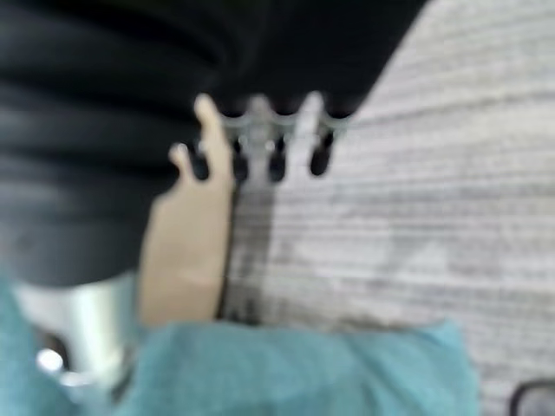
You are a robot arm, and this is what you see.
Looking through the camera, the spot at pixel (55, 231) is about 0.060 m away.
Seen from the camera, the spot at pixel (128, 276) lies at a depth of 0.084 m.
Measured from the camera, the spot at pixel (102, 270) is 0.069 m away.
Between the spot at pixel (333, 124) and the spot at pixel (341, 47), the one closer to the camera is the spot at pixel (341, 47).
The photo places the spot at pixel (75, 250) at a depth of 0.063 m.
